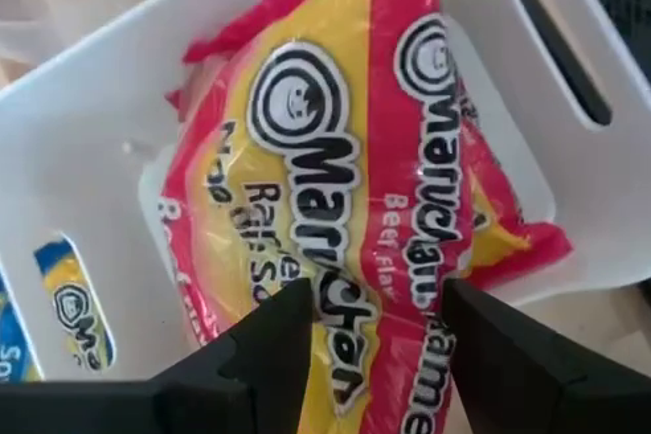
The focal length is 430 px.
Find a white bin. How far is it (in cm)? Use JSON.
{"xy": [52, 167], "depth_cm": 17.5}
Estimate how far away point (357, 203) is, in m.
0.10
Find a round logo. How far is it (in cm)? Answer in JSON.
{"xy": [299, 94], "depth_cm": 10.1}
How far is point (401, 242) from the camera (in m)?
0.10
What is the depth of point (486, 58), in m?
0.18
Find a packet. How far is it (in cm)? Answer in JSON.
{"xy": [316, 193], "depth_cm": 10.2}
